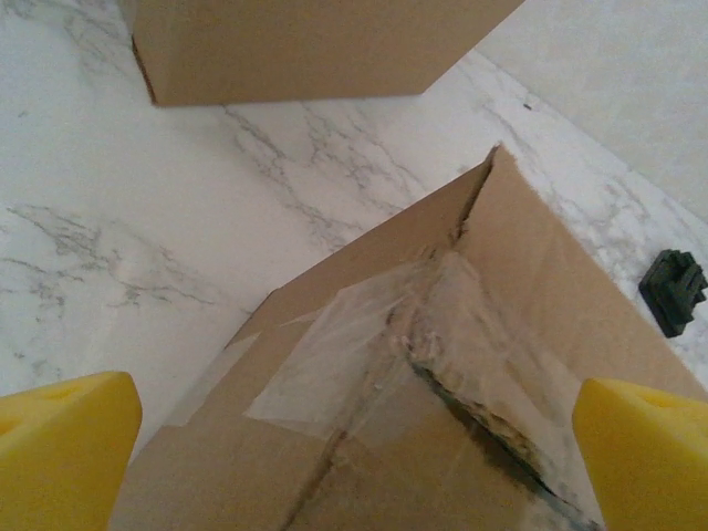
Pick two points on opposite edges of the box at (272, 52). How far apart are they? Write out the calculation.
Actual size ≈ 23.1 cm
Opposite edges: (136, 52), (466, 52)
Size in the image = 466 − 136 = 330 px
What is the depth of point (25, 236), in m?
0.20
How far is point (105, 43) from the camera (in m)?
0.24
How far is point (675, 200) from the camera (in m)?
0.62
